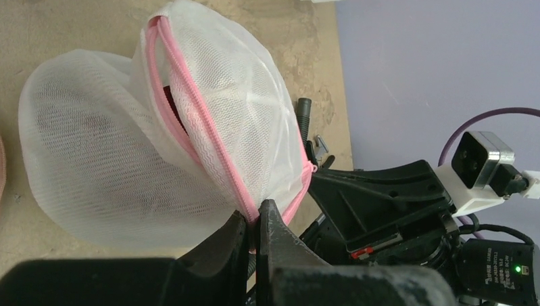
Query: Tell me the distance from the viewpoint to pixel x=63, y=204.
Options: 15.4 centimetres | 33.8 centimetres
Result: 15.4 centimetres
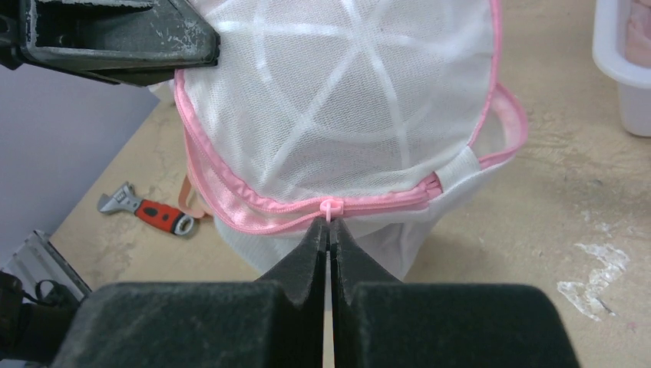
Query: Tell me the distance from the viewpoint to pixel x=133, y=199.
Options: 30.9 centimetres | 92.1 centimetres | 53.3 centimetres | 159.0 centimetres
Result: 53.3 centimetres
